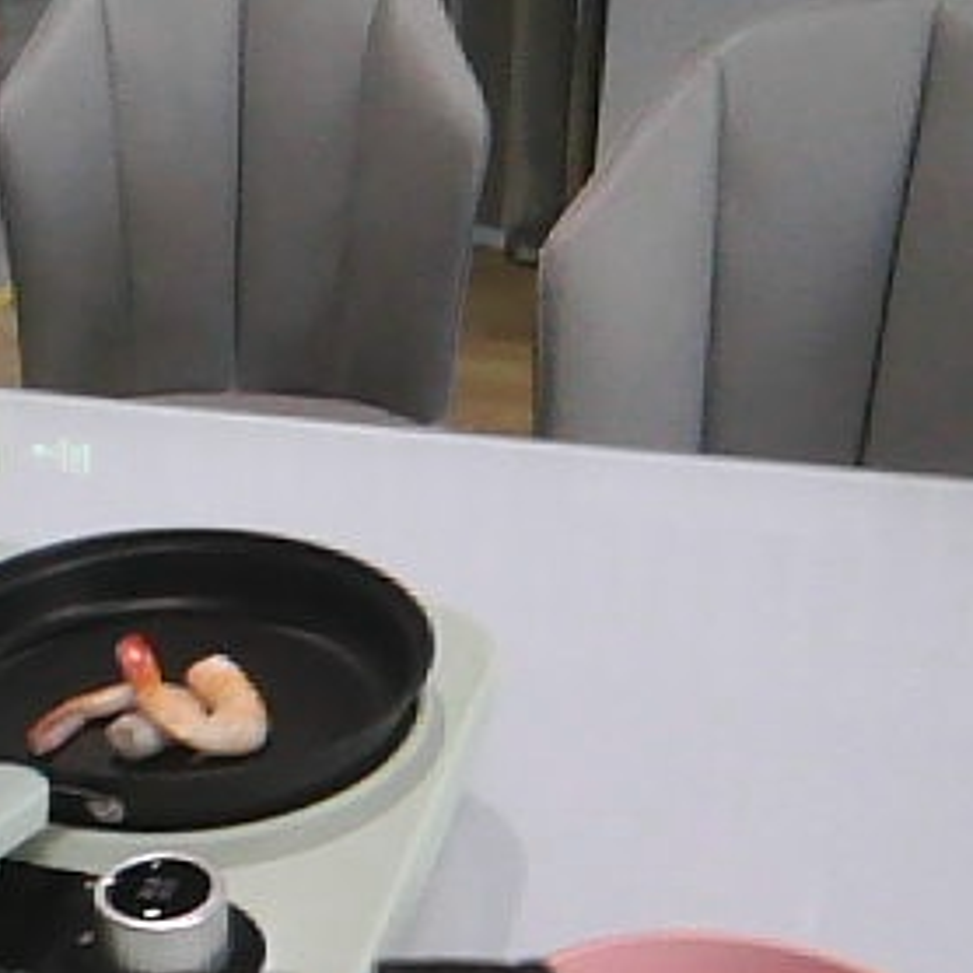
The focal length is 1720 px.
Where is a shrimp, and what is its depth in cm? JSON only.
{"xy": [215, 712], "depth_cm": 51.3}
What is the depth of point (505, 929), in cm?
53.1
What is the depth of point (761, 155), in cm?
126.2
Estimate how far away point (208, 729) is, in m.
0.50
